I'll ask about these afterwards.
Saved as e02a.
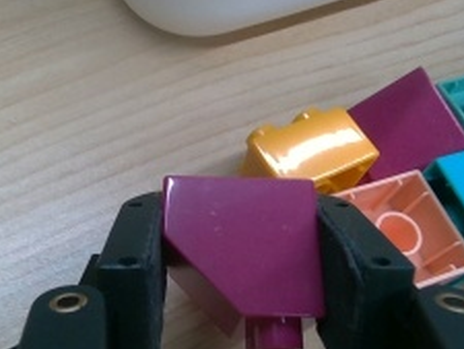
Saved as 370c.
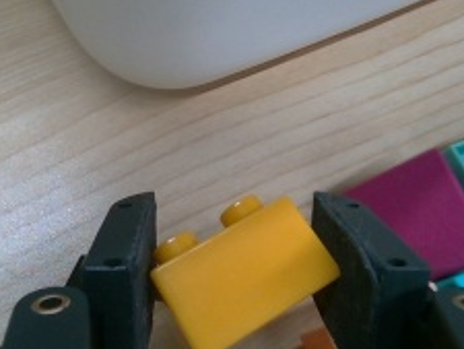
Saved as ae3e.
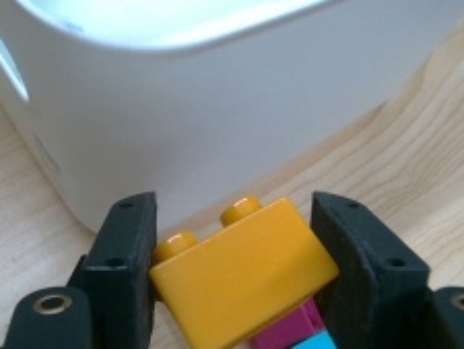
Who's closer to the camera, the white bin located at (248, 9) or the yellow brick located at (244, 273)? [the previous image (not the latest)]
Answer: The yellow brick
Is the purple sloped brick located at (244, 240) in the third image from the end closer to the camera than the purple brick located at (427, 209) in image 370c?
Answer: Yes
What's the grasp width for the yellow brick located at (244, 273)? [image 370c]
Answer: 19 mm
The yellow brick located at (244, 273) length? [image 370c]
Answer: 31 mm
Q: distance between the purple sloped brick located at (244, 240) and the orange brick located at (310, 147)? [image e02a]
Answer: 44 mm
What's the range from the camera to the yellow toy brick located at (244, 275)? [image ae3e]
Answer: 89 mm
